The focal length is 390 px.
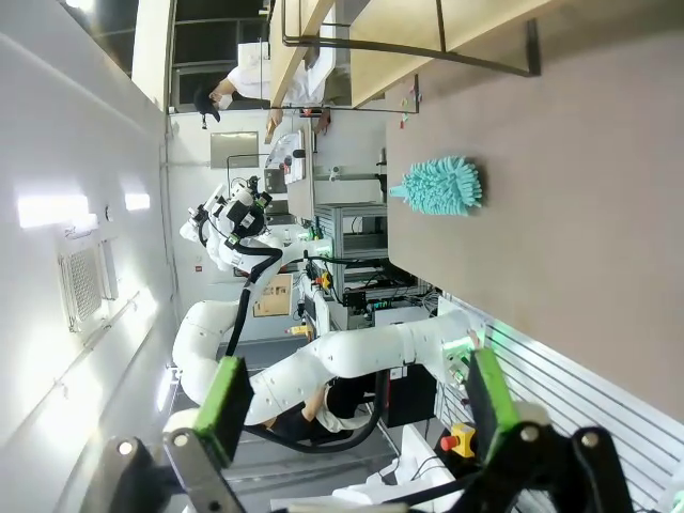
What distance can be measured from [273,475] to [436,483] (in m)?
3.188

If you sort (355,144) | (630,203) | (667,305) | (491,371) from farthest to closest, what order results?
1. (355,144)
2. (630,203)
3. (667,305)
4. (491,371)

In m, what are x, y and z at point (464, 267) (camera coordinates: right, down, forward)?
(0.236, 0.008, 0.727)

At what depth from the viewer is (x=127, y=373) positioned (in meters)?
3.277

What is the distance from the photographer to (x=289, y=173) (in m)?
2.776

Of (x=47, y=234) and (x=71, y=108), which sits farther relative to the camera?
(x=71, y=108)

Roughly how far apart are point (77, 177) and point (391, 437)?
3886 millimetres

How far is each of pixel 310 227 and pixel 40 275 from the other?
2105 millimetres

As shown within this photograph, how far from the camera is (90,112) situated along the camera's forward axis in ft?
9.564

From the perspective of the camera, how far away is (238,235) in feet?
2.991

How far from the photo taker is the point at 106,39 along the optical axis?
405.4cm

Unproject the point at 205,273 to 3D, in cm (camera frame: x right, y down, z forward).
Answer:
(-221.2, 15.2, 594.7)

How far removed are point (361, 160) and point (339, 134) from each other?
969 mm

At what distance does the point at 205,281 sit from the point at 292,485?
11.894 ft

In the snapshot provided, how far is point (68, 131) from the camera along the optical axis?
250.1 cm

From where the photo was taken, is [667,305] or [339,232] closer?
[667,305]

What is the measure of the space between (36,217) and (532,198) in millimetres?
2755

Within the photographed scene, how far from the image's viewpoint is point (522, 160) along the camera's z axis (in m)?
0.534

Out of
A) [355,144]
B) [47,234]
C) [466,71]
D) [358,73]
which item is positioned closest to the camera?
[466,71]

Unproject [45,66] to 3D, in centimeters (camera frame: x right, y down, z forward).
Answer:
(-221.6, -146.4, 197.7)

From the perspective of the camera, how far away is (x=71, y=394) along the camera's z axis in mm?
2036

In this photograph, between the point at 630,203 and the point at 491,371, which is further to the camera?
the point at 630,203

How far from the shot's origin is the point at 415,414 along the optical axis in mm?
2321
